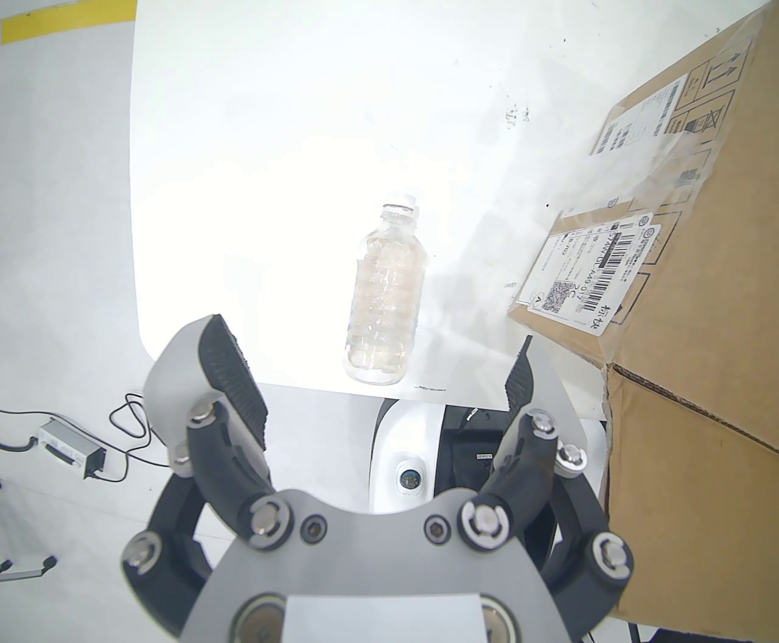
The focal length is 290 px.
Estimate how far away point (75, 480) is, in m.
1.156
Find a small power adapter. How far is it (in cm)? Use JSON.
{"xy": [71, 447], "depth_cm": 105.1}
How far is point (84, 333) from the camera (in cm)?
102.0
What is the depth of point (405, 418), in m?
0.675
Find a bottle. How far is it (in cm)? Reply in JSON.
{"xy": [391, 257], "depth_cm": 27.0}
